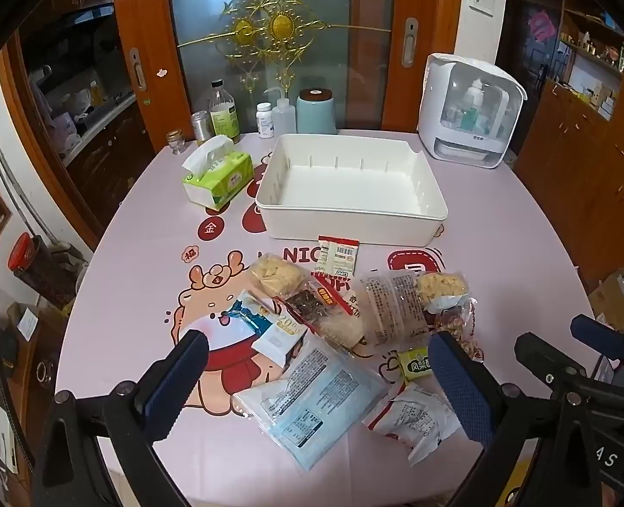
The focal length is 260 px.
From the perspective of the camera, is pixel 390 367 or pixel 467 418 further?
pixel 390 367

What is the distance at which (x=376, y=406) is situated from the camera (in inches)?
10.88

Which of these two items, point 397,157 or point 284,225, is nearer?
point 284,225

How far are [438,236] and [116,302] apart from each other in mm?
633

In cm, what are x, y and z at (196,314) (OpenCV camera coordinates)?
(-18.4, 9.6, 38.2)

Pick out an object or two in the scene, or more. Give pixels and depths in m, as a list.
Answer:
- white cabinet appliance [472, 112]: 0.526 m
- yellow-green pastry [414, 364]: 0.313 m
- green tissue pack [219, 178]: 0.487 m
- large pale blue bag [313, 401]: 0.276 m
- empty white bin [352, 221]: 0.411 m
- white-red packet [412, 422]: 0.244 m

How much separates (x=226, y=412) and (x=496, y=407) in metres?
0.337

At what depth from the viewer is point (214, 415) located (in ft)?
0.948

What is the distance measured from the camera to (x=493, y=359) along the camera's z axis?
320 millimetres

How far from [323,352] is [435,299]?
17.2 centimetres

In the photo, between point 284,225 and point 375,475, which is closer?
point 375,475

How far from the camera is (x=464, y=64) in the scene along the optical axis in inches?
16.91

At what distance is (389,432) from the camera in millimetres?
252

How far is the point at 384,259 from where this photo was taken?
44.3 cm

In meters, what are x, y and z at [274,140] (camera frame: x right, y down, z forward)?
(-0.107, -0.325, 0.706)

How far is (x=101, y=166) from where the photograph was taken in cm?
112.9

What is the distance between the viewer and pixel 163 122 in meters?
0.693

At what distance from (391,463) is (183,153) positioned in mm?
882
